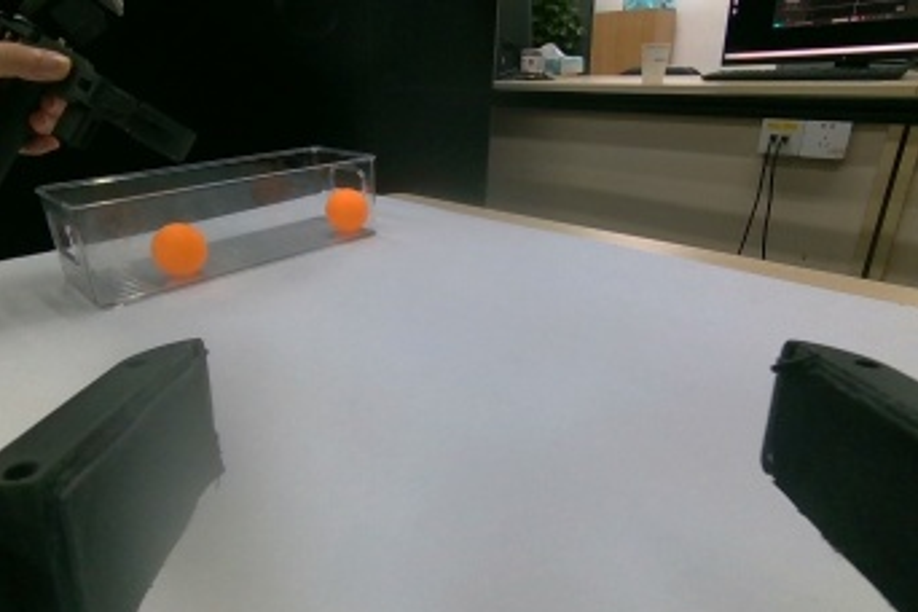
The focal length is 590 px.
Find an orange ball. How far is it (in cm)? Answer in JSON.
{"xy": [181, 248], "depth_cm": 42.0}
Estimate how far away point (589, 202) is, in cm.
173.6
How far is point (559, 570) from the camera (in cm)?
18.8
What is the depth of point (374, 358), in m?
0.326
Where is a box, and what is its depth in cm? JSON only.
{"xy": [226, 213], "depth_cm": 43.6}
